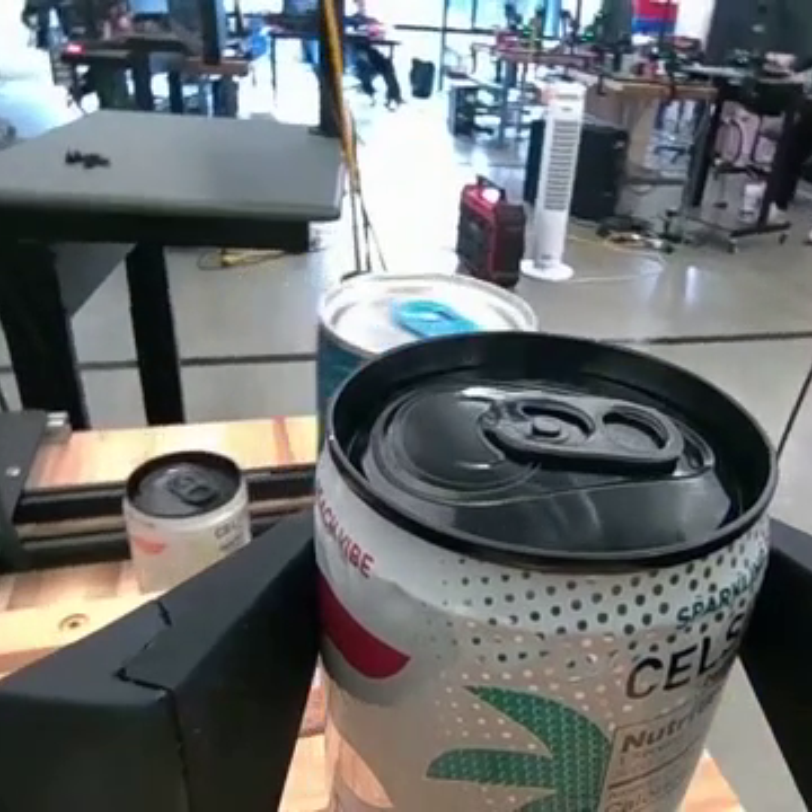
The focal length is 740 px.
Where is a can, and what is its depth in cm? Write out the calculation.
Position in the image: (186, 497)
Edge pixels: (126, 527), (246, 510)
Size in pixels = sqrt((246 - 126)^2 + (527 - 510)^2) = 121 px
Real size: about 5.6 cm
Depth = focal length * real size / size in pixels = 740 * 5.6 / 121 = 34.2 cm
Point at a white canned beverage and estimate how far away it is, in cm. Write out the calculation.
Position in the image: (546, 474)
Edge pixels: (323, 572), (761, 572)
Size in pixels = 761 - 323 = 438 px
Real size: about 5.0 cm
Depth = focal length * real size / size in pixels = 740 * 5.0 / 438 = 8.4 cm
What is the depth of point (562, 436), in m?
0.093
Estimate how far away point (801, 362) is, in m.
3.044
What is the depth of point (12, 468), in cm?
56.3
